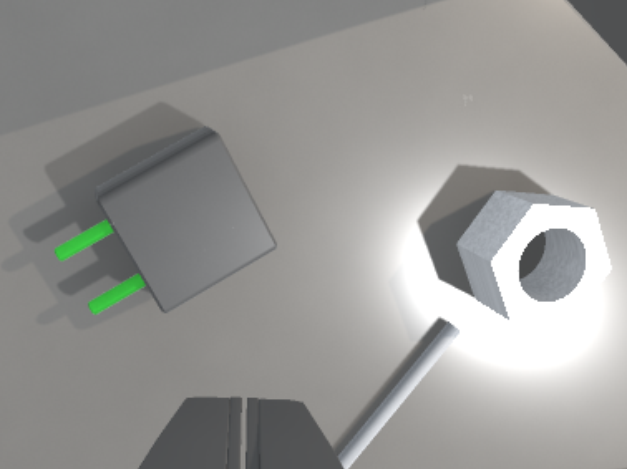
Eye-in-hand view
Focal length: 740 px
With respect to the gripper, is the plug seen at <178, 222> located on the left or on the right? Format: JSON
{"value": "left"}
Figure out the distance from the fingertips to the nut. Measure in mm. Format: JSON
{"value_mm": 166}
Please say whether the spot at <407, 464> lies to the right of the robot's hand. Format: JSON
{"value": true}
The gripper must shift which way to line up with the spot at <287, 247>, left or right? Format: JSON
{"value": "right"}
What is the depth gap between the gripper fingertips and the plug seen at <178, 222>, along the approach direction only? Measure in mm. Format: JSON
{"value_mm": 86}
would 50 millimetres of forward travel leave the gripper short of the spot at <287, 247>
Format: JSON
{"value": true}
